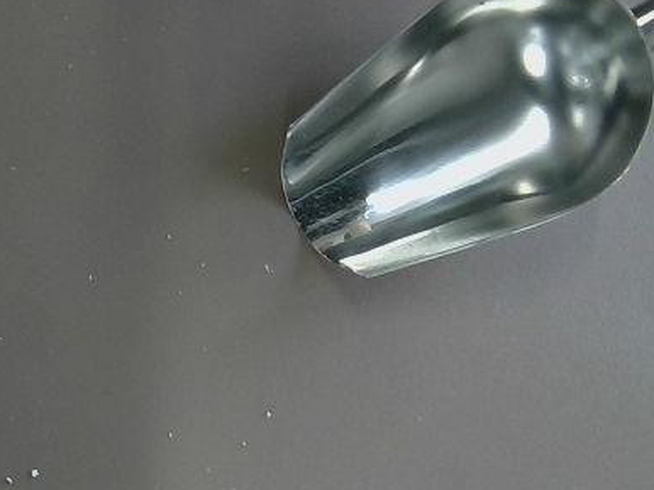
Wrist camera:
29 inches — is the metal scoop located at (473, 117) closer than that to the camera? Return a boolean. True
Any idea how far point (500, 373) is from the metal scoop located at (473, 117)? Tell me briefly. Looks like 4 inches.
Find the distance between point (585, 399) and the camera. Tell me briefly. Somewhere near 14 inches.
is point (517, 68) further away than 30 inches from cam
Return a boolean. False
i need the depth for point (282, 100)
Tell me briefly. Close to 13 inches.
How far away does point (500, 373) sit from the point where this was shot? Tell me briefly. Close to 14 inches.
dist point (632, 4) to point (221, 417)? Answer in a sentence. I'd say 10 inches.
